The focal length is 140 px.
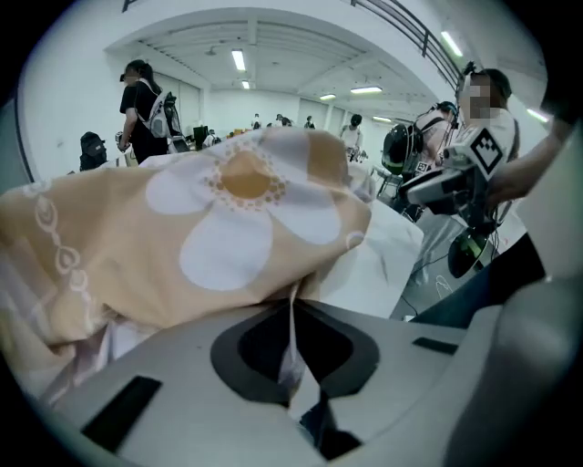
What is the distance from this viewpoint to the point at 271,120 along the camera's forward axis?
5244mm
